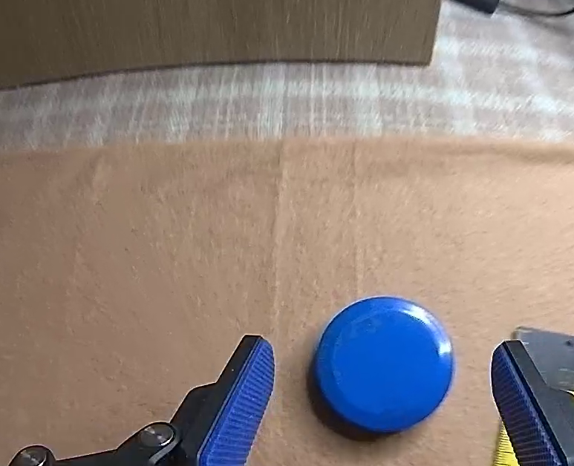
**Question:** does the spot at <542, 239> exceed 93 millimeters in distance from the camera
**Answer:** Yep

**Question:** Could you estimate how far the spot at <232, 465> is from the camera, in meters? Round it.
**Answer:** 0.08 meters

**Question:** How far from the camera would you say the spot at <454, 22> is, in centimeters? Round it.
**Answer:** 26 centimeters

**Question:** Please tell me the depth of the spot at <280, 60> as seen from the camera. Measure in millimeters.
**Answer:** 256 millimeters

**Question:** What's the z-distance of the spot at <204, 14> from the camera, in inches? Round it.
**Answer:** 9 inches

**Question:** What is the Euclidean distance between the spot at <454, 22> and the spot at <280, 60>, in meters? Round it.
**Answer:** 0.12 meters

